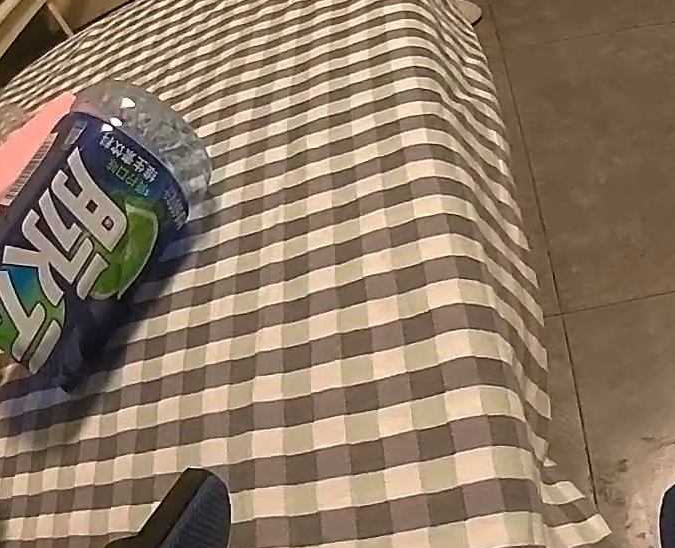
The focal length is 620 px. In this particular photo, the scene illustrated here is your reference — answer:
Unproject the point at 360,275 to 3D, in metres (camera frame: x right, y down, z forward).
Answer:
(0.008, 0.000, 0.207)

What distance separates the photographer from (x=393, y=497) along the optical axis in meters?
0.158

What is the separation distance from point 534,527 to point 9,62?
1465 mm

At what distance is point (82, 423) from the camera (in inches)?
8.72

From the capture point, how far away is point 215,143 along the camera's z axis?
292mm

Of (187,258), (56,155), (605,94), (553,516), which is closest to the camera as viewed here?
(553,516)

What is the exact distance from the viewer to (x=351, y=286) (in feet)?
0.676

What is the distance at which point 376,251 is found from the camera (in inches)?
8.28

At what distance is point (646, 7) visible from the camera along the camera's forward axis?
1033 mm

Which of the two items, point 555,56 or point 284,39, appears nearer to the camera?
point 284,39

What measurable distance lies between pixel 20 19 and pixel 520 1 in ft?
3.616

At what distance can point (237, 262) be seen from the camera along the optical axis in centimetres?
23.7

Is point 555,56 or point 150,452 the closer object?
point 150,452

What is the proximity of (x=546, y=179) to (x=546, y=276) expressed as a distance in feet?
0.580

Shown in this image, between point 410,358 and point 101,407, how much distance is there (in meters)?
0.123

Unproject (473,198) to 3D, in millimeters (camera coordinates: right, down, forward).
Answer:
(50, -28, 223)

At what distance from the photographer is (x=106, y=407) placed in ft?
0.724
